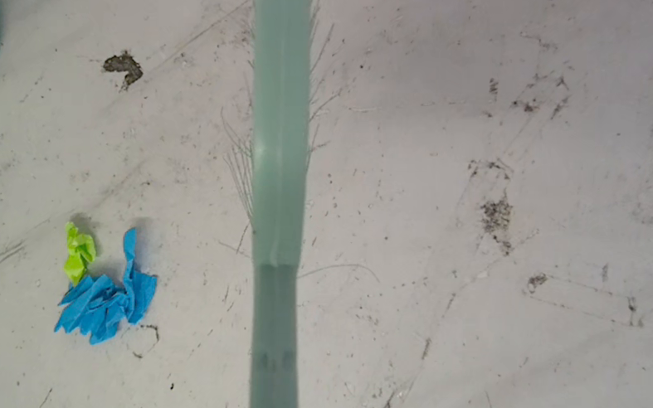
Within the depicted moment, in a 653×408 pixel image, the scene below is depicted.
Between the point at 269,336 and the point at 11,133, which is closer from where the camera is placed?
the point at 269,336

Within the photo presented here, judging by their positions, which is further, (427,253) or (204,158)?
(204,158)

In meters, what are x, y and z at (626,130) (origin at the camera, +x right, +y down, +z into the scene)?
(0.153, -0.037, 0.308)

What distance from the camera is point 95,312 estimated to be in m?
0.332

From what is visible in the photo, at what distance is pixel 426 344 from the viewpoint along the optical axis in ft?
1.010

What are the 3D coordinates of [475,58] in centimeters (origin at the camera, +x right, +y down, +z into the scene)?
(8.4, -7.9, 32.8)

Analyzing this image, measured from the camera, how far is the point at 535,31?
32.4cm

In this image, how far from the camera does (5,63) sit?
38.9 cm

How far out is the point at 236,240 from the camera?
33.5 centimetres

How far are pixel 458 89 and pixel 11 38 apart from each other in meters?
0.323

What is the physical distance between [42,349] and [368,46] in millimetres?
272

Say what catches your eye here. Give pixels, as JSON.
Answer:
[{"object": "brush", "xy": [281, 70]}]

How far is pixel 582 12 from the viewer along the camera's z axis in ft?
1.054

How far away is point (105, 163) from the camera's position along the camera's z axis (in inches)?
14.17

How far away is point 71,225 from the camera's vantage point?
1.143 ft

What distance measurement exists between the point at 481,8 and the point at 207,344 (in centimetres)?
24.3

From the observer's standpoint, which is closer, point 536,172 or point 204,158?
point 536,172

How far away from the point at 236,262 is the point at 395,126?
120mm
